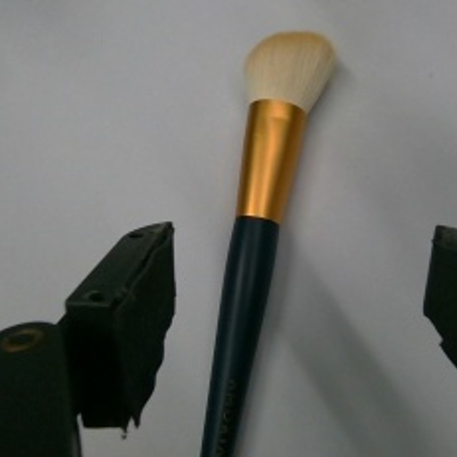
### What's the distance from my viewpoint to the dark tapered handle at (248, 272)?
149 millimeters

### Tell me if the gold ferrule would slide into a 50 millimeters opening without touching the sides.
yes

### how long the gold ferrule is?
44 millimeters

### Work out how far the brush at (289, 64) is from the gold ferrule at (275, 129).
26 millimeters

